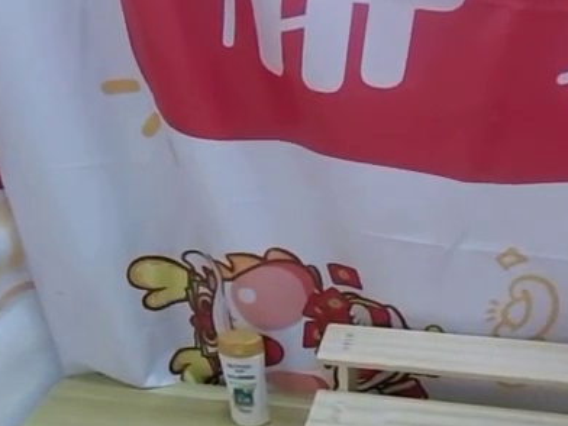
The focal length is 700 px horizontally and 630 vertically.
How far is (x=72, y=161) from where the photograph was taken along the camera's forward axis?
2.152ft

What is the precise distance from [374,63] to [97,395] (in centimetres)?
49.5

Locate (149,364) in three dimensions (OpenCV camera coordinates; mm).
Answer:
(-144, 182, 753)

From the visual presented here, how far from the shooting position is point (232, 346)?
2.098ft

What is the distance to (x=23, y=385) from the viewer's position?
0.735 meters

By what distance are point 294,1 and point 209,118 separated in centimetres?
14.4

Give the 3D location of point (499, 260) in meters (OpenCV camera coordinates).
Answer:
(0.188, 0.046, 0.591)

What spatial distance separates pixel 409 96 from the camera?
0.541m

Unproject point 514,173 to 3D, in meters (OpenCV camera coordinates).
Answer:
(0.187, -0.036, 0.554)

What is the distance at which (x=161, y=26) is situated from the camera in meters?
0.587

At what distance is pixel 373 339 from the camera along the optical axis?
2.041 ft

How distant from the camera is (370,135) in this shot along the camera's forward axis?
56.7 centimetres

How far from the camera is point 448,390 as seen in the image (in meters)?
0.673

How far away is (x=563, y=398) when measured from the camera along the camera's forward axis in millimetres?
649
